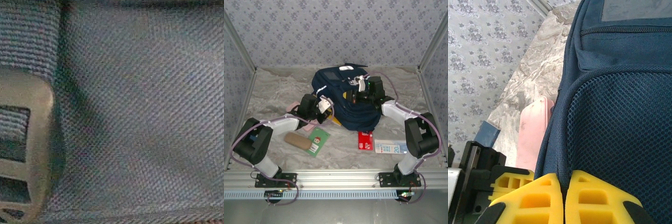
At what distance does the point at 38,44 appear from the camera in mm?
112

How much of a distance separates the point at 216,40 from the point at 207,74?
0.010m

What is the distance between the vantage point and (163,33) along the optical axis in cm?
11.4

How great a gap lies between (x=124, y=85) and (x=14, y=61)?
30 millimetres

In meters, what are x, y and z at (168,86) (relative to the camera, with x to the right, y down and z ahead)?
(0.016, -0.007, 0.113)

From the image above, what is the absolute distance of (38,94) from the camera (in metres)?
0.109

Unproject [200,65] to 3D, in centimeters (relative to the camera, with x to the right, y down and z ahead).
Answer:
(2.5, -1.3, 11.1)

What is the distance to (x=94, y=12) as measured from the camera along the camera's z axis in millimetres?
116

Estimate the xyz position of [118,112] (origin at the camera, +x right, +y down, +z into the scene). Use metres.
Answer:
(0.002, 0.000, 0.119)

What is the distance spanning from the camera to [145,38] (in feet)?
0.374

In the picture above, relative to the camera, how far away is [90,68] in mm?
118

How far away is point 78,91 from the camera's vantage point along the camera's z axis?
0.396 feet

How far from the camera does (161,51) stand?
11.3 centimetres

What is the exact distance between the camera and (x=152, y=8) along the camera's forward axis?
0.114m
